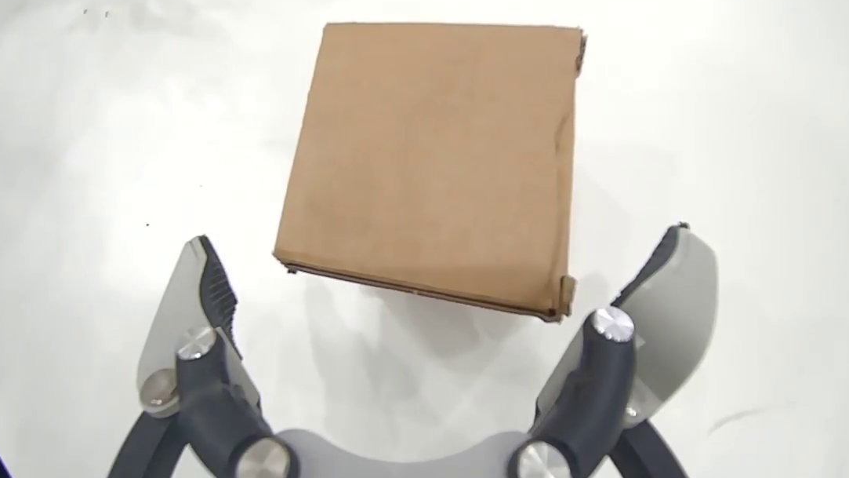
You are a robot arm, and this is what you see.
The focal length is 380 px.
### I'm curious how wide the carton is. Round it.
0.08 metres.

